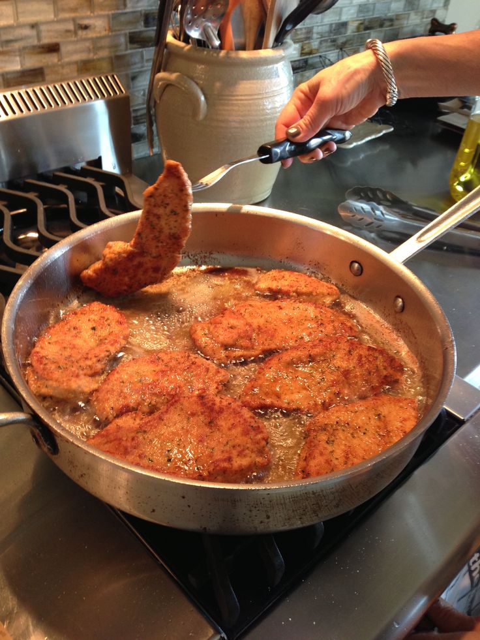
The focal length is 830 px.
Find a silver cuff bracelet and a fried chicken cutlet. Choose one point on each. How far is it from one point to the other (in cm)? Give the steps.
Silver cuff bracelet: pixel (385, 69), depth ≈ 76.4 cm
Fried chicken cutlet: pixel (190, 439), depth ≈ 58.6 cm
Difference in the image plane ≈ 35.8 cm
Depth difference = 76.4 − 58.6 = 17.8 cm
Total distance = √(difference in the image plane² + depth difference²) = √(35.8² + 17.8²) = 40.0 cm
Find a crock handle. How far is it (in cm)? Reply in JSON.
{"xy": [184, 87], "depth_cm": 82.5}
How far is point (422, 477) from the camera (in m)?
0.626
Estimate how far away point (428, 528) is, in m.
0.596
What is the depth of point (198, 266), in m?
0.790
